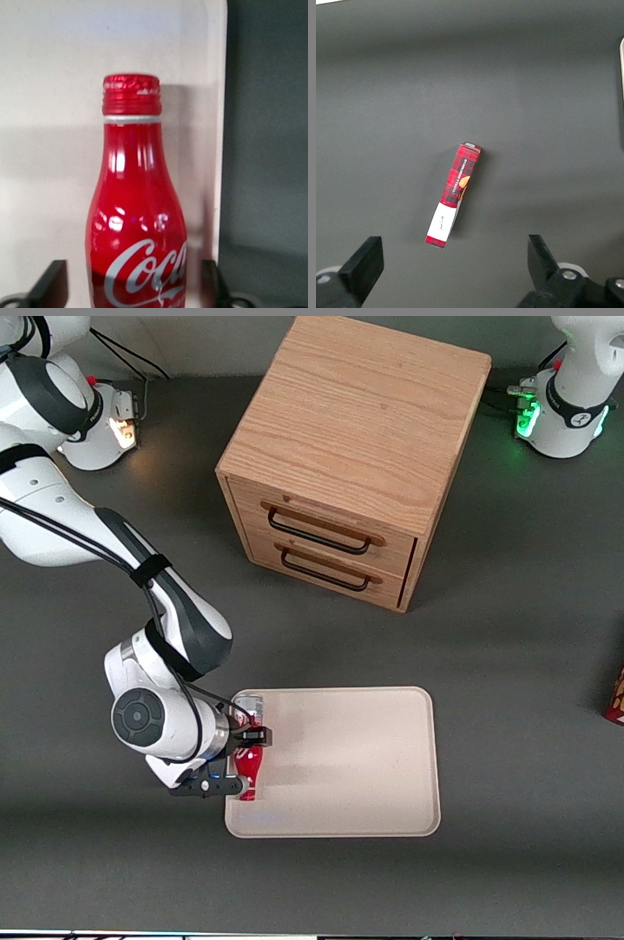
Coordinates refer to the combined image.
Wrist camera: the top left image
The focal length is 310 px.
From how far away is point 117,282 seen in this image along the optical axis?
13.9 centimetres

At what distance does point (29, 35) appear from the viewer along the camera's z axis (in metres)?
0.185

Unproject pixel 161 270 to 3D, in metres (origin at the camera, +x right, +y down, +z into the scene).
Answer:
(0.004, 0.055, 0.141)

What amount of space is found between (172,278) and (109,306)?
0.108 ft

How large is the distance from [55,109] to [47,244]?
89 millimetres

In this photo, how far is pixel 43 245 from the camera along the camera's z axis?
19.9 cm

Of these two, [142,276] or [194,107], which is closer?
[142,276]

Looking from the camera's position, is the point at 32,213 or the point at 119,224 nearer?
the point at 119,224

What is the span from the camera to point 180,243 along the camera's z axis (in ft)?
0.481

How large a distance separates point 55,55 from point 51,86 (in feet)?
0.061

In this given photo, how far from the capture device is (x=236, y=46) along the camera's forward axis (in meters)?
0.168

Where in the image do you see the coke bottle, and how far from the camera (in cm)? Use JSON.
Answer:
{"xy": [135, 238], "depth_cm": 13.7}

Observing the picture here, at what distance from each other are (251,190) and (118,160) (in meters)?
0.078

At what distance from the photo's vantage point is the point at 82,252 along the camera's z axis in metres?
0.196

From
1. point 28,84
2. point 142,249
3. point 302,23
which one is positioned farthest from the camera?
point 28,84

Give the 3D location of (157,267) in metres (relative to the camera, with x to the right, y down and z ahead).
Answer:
(0.001, 0.053, 0.140)

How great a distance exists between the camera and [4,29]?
0.615ft

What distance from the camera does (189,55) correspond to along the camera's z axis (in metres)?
0.167
